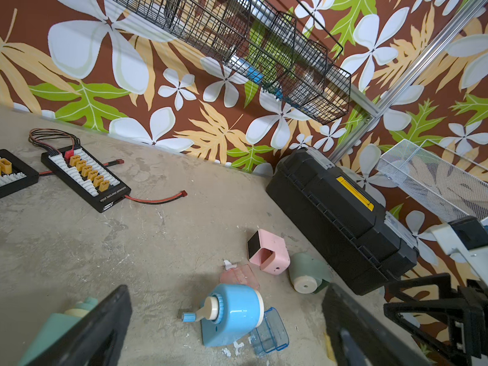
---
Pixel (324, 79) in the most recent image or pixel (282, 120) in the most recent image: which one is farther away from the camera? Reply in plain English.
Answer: The farther one is pixel (282, 120) in the most recent image.
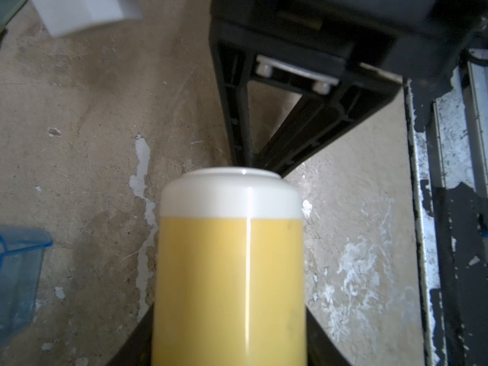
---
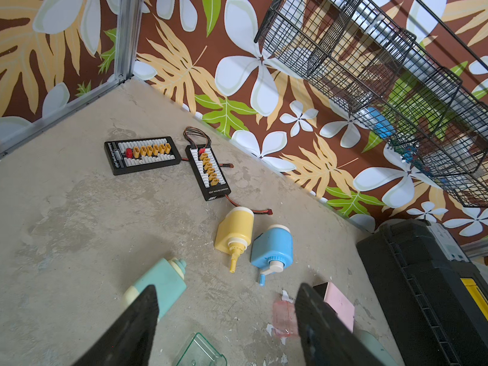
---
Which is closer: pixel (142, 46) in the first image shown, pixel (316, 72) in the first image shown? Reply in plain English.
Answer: Looks like pixel (142, 46) in the first image shown.
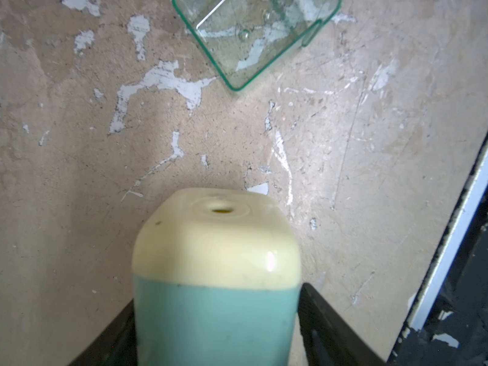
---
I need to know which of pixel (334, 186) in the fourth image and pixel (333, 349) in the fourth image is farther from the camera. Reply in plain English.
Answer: Pixel (334, 186) in the fourth image is the farther one.
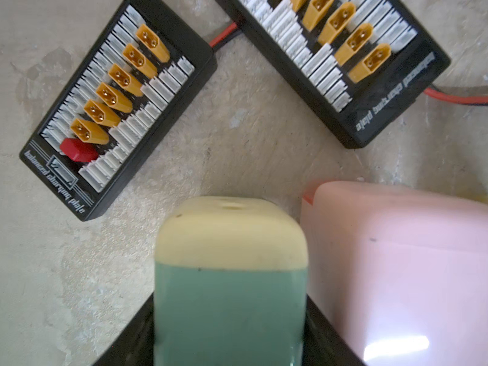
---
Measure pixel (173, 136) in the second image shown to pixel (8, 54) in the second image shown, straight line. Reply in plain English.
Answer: Estimated: 143 mm.
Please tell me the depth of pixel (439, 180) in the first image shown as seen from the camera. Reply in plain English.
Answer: Depth: 671 mm.
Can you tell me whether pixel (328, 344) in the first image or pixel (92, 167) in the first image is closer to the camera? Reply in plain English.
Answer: Pixel (92, 167) in the first image is in front.
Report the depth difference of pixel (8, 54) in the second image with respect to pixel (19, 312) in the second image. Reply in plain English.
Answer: It's 27 mm deeper.
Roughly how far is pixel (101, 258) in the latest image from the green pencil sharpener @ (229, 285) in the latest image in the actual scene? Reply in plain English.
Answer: Roughly 150 mm in a straight line.
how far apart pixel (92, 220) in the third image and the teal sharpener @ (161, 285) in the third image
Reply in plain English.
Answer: 171 mm or so.
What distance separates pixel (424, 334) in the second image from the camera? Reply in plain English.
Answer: Approximately 133 mm.
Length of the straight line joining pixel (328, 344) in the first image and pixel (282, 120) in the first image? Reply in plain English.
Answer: It's about 575 mm.
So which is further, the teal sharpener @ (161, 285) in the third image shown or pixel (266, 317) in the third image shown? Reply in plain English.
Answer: Pixel (266, 317) in the third image shown is the farther one.
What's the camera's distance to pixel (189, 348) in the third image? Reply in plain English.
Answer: That's 309 mm.
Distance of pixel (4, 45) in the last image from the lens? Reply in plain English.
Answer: Maybe 148 mm.
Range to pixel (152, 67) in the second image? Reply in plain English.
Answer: The depth is 149 mm.
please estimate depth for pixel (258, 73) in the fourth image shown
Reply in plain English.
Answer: Its depth is about 124 mm.
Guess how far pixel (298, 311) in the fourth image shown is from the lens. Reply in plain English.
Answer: Its depth is about 99 mm.
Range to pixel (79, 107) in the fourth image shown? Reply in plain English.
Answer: The depth is 123 mm.
